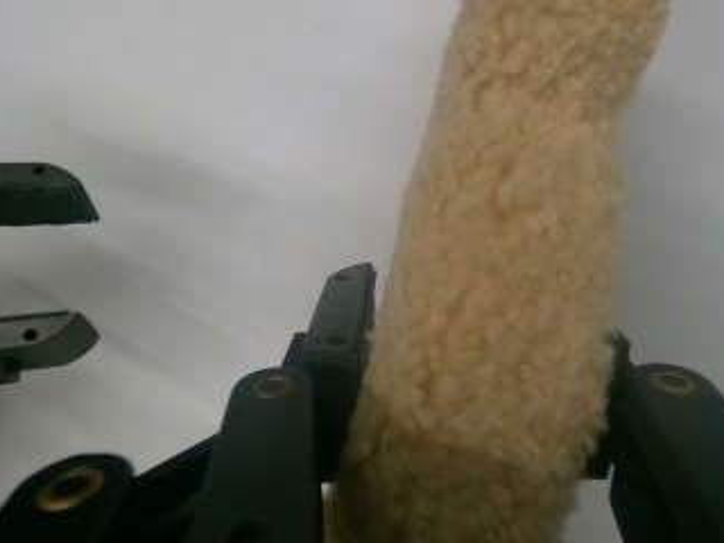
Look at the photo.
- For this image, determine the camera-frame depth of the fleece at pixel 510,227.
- 0.067 meters
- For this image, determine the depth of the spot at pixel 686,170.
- 0.168 meters
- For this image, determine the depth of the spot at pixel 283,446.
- 0.062 meters
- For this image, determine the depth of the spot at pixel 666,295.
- 0.163 meters
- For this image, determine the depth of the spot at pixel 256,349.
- 0.209 meters
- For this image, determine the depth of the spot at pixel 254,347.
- 0.209 meters
